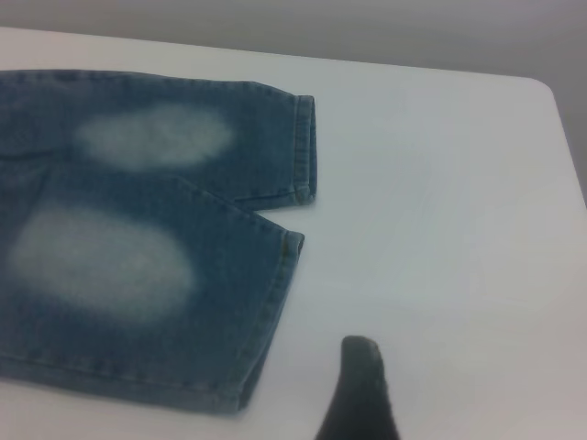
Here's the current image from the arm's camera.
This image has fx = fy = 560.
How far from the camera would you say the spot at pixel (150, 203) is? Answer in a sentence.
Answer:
The camera sees the spot at pixel (150, 203) at a depth of 55.4 centimetres.
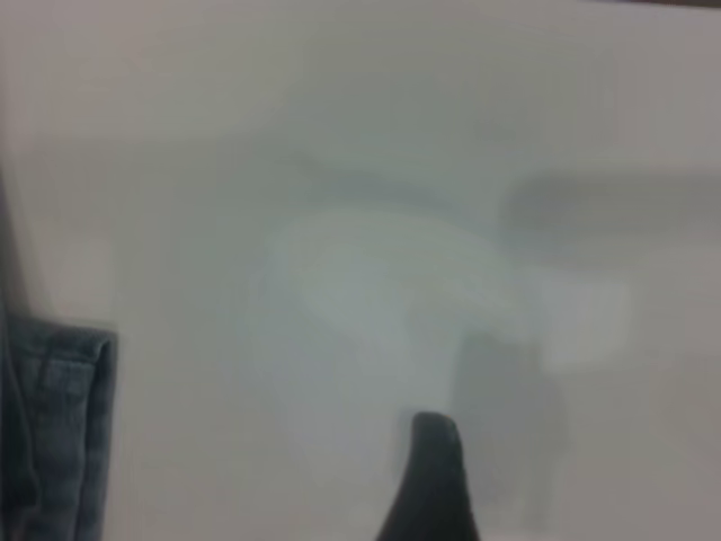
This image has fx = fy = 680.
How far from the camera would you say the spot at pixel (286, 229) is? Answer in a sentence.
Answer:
The camera sees the spot at pixel (286, 229) at a depth of 24.2 centimetres.
